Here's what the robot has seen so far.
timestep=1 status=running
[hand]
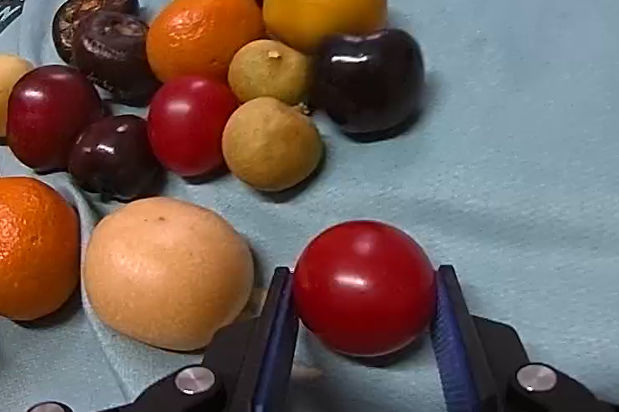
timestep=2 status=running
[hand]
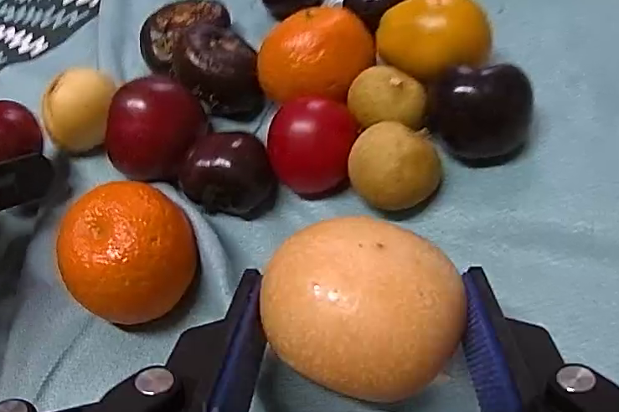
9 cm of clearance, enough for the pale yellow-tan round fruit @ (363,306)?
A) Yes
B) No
A
